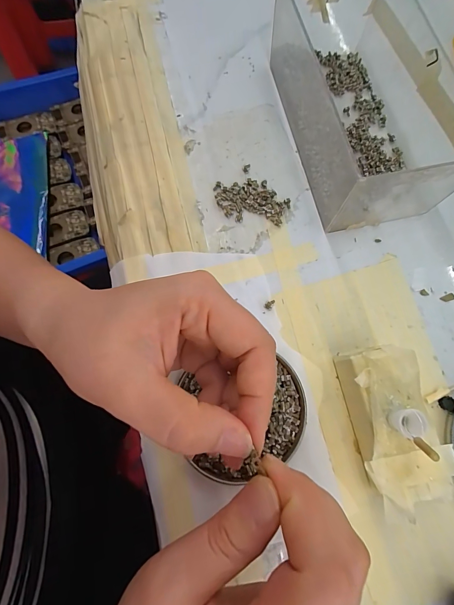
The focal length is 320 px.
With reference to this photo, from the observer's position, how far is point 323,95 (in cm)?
25.9

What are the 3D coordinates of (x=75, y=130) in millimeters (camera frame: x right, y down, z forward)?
(-273, -317, 581)

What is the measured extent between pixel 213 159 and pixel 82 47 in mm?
172

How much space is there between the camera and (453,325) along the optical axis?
21.9 cm

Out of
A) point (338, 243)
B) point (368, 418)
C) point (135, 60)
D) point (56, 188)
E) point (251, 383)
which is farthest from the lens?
point (56, 188)

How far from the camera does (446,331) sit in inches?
8.60

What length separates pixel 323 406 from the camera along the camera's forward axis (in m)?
0.208

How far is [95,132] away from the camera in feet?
0.844

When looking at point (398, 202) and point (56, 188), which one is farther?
point (56, 188)

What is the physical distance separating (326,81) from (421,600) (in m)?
0.372

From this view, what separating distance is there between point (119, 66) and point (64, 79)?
0.394 meters

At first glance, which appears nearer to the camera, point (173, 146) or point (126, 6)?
point (173, 146)

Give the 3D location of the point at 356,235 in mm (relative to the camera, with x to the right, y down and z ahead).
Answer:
(100, -52, 235)

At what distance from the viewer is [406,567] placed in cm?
18.8

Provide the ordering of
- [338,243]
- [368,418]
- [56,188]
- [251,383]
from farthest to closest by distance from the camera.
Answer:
[56,188]
[338,243]
[368,418]
[251,383]

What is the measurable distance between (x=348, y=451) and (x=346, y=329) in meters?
0.076

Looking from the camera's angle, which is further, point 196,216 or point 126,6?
point 126,6

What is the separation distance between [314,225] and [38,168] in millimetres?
548

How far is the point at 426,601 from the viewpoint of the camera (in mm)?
184

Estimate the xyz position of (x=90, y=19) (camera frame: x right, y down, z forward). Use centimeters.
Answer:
(-12.5, -26.2, 28.6)

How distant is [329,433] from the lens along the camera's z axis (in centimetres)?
20.4

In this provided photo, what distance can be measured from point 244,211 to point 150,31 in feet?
0.663

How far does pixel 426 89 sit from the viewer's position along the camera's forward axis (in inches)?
8.13
